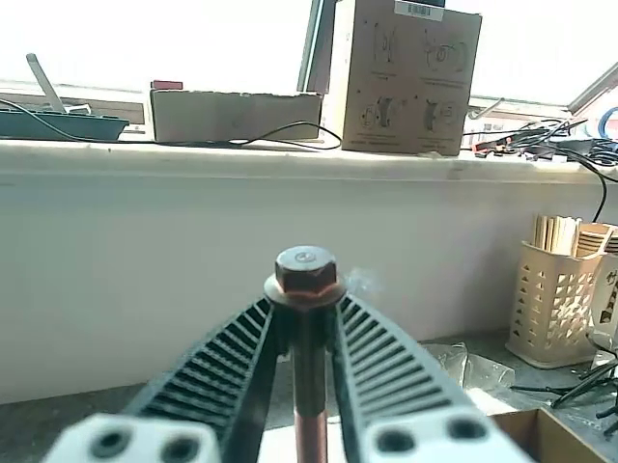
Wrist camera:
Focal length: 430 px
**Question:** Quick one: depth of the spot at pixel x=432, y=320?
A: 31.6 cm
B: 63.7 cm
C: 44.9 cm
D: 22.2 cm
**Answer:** B

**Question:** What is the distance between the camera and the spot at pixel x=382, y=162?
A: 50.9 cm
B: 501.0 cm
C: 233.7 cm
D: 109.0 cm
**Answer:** A

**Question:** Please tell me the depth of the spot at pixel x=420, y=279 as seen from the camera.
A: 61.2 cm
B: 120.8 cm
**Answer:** A

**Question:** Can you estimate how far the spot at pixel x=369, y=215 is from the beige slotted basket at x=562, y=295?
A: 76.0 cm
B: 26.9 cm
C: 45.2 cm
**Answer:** B

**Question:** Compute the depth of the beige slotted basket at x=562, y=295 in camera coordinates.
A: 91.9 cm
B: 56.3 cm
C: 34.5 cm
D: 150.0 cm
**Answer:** B

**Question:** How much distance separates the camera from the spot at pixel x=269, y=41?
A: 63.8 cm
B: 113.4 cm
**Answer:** A

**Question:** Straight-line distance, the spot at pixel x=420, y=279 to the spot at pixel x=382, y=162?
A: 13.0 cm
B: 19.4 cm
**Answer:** B

